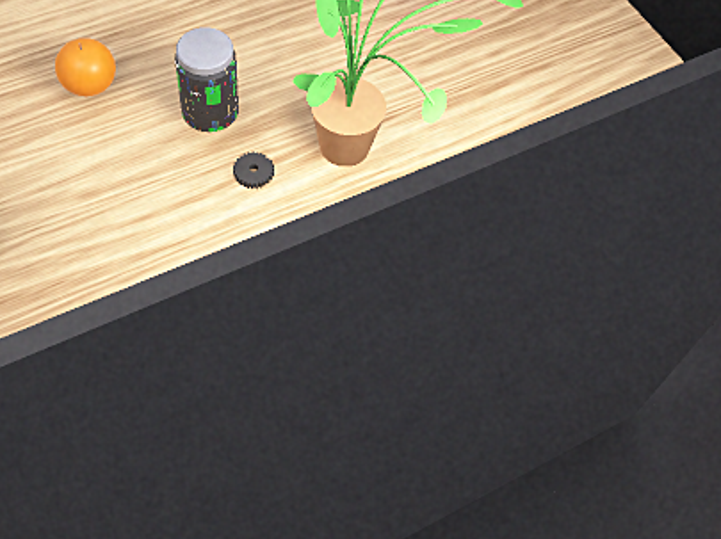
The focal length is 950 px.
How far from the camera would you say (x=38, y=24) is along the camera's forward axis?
136.9cm

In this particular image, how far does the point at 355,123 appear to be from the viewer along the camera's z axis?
120.8 centimetres

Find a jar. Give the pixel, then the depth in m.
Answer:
[207, 79], 1.195 m

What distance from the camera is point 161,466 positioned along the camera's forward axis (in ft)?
2.98

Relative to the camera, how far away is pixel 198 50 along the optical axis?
3.915ft

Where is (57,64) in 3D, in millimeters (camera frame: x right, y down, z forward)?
(-408, -276, 1261)

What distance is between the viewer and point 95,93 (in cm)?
128.4

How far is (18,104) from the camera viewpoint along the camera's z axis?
1.29 metres

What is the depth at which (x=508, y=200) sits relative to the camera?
80.0cm

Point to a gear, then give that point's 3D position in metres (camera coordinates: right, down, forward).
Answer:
(253,176), at (-0.141, -0.122, 1.249)

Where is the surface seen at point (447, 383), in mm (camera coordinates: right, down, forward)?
(104, 136, 1151)

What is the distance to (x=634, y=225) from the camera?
101.6cm
